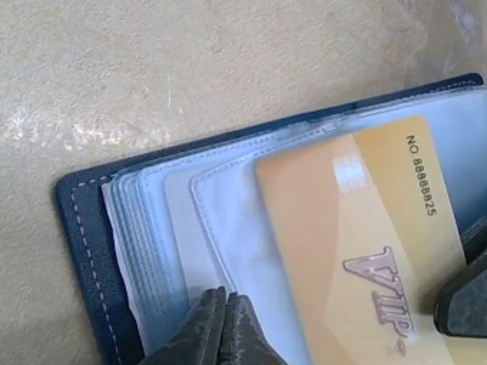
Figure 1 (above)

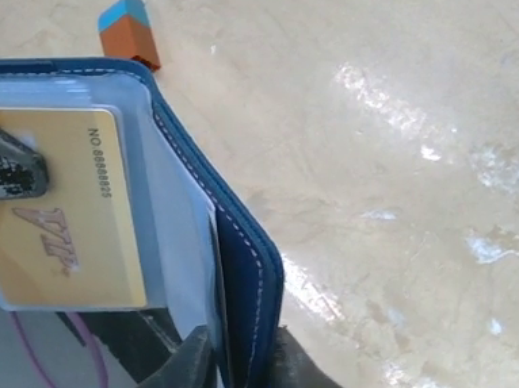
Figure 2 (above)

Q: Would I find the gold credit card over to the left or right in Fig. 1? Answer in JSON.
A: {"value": "right"}
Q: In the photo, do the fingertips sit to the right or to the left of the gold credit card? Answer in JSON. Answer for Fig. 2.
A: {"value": "right"}
